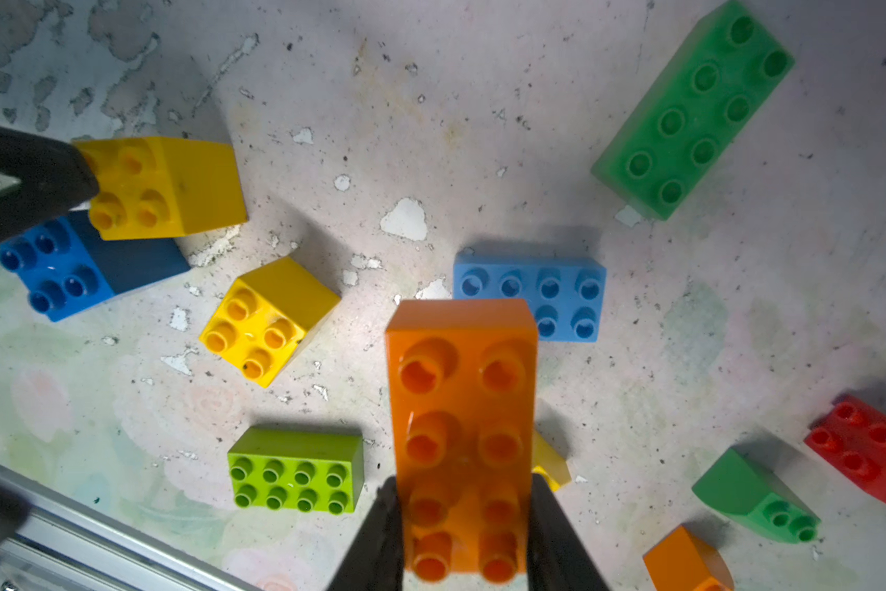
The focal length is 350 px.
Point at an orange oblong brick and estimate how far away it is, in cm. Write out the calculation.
Position in the image: (460, 387)
Edge pixels: (393, 442), (531, 441)
Size in pixels = sqrt((531 - 393)^2 + (442 - 441)^2) = 138 px
Actual size: about 3.0 cm
Depth = focal length * actual size / size in pixels = 350 * 3.0 / 138 = 7.6 cm
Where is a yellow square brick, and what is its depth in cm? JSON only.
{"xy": [168, 189], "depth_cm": 12.2}
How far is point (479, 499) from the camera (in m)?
0.081
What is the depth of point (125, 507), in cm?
21.6
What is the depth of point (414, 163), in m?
0.153
